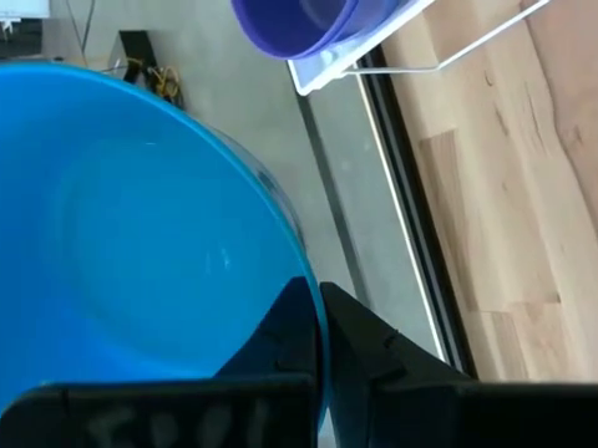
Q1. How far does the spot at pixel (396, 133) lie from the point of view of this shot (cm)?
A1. 40.4 centimeters

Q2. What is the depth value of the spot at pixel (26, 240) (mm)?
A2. 133 millimeters

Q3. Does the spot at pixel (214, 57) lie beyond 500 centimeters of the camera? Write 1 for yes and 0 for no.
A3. 0

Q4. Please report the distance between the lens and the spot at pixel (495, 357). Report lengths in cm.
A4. 39.2 centimeters

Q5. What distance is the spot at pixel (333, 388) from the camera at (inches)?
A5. 3.4 inches

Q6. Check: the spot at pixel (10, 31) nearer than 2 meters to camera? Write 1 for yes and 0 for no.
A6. 0

